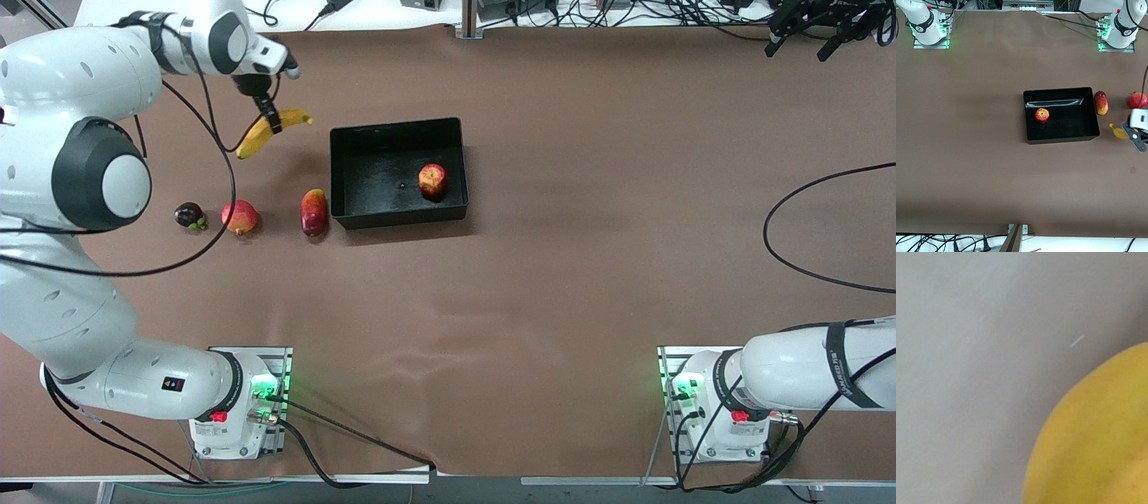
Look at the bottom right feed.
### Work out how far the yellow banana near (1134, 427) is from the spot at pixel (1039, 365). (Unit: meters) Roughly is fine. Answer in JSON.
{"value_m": 0.17}

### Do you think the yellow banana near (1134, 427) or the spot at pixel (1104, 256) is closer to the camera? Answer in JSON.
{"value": "yellow banana near (1134, 427)"}

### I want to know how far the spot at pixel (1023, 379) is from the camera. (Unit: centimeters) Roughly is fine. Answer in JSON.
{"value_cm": 28}

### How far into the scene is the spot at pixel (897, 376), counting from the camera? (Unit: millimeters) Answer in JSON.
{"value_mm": 284}

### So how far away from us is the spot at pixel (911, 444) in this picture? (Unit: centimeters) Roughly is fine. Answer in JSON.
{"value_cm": 29}

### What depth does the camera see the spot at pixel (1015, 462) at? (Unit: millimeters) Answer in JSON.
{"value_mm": 290}

